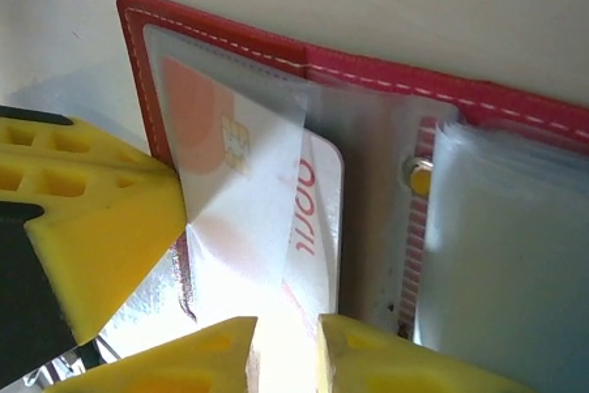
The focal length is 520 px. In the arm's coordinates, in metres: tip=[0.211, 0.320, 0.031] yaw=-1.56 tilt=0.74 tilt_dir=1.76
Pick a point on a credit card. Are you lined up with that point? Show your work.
Credit card: at (260, 196)
Spot straight below the gripper: (327, 305)
Error right in the image ≈ -0.019 m
Error up in the image ≈ 0.016 m
Image right, in the arm's axes = (cos(yaw), sin(yaw)) = (cos(-1.56), sin(-1.56)) = (0.011, -1.000)
Image up, in the arm's axes = (-sin(yaw), cos(yaw)) = (1.000, 0.011)
Move = error right × image right + error up × image up = -0.019 × (0.011, -1.000) + 0.016 × (1.000, 0.011) = (0.016, 0.019) m
New position = tip + move = (0.211, 0.320) + (0.016, 0.019) = (0.227, 0.339) m
Length of the move = √(0.016² + 0.019²) = 0.025 m
Lined up (within 0.02 m)? 0.025 ≥ 0.02, so no
